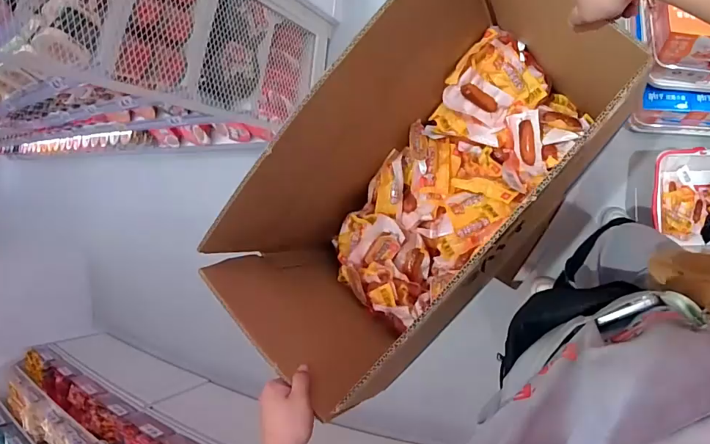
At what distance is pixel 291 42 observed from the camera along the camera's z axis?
1.469 metres

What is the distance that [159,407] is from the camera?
1717mm

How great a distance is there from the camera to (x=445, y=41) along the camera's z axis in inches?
24.10

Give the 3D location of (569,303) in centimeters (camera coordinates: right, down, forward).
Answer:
(27.3, 11.0, 53.2)

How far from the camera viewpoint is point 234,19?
1.194 m

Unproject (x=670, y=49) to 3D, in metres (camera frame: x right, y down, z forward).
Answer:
(0.569, -0.318, 0.637)

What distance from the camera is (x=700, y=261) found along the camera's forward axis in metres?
0.416

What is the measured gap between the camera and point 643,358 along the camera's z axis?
0.793 feet

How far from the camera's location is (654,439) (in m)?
0.181

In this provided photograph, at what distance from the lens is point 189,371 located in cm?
215.6

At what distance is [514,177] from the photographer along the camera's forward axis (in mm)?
691

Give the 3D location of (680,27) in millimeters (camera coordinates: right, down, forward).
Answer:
(529, -323, 555)
